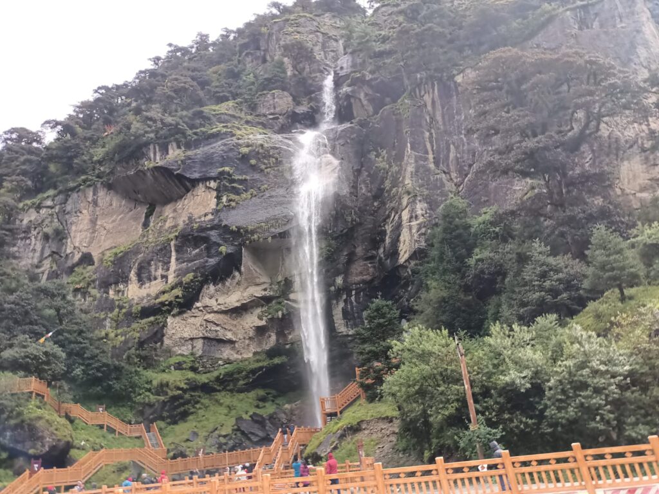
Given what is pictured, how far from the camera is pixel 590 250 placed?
18719 mm

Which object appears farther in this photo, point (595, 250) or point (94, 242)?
point (94, 242)

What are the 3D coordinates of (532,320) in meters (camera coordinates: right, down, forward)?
(7.30, 2.63, 18.91)

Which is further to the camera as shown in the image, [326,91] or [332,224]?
[326,91]

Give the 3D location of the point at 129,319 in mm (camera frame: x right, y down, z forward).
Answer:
(-12058, 4355, 31625)

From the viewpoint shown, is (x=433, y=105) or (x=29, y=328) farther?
(x=433, y=105)

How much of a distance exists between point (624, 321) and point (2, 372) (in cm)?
2240

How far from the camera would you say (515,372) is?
13.9m

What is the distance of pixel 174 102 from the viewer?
4341 centimetres

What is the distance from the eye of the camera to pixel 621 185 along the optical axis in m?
23.8

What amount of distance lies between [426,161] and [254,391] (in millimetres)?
16854

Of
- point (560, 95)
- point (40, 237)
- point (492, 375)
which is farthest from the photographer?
point (40, 237)

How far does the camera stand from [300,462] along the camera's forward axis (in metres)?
14.1

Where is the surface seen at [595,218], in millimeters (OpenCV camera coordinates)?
(10589, -1140, 20922)

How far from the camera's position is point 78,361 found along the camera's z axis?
25656mm

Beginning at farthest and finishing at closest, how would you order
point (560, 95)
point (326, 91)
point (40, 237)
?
point (326, 91) > point (40, 237) > point (560, 95)

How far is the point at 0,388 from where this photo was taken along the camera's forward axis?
747 inches

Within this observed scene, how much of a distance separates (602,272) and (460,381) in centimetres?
622

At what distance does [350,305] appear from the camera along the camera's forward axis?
30.9 meters

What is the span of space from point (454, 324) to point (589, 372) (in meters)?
9.55

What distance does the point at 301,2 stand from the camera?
57.3m

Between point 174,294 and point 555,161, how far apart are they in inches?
853

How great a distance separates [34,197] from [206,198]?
17508 mm
